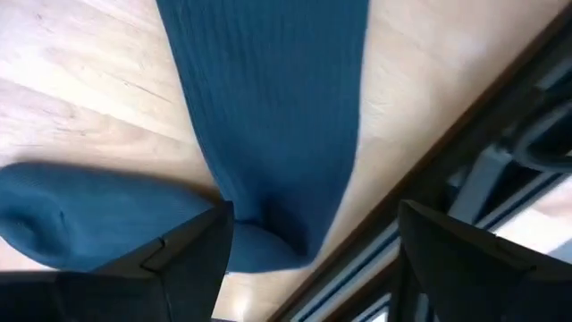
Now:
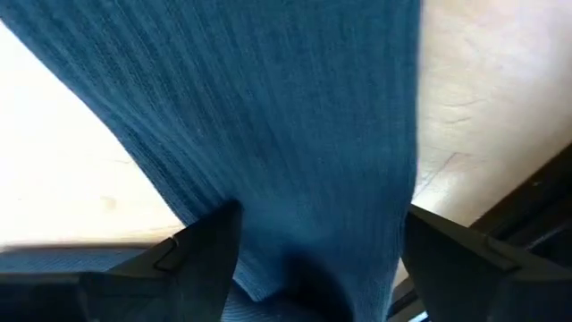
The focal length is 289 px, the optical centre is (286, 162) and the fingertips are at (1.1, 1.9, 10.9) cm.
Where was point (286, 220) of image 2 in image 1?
[269, 160]
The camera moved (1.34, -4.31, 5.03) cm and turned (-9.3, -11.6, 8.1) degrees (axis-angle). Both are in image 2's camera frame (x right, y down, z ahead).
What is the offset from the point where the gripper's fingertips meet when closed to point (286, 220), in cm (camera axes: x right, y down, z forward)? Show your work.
In image 1: (269, 160)
Lens distortion: small
Without the rotation = (269, 160) rotated by (9.3, 11.6, -8.1) degrees = (324, 111)
Shift in y = 111 − 220 = -109 px
Pixels from centre = 111 − 162 = -51 px
Depth = (focal length × move down − pixels from centre × move ahead) / shift = (289 × (-4.31) − (-51) × 5.03) / (-109) = (-1245.59 − (-256.53)) / (-109) = -989.06 / (-109) = 9.1 cm
Right of the camera = (x − centre x) × depth / focal length = (286 − 286) × 9.1 / 289 = 0.0 cm
Down from the camera = (y − centre y) × depth / focal length = (220 − 162) × 9.1 / 289 = 1.8 cm
Offset = (right, down, depth) − fingertips = (0.0, 1.8, 9.1) − (1.1, 1.9, 10.9) = (-1.1, -0.1, -1.8) cm
Would closing now pinch that exact spot? yes
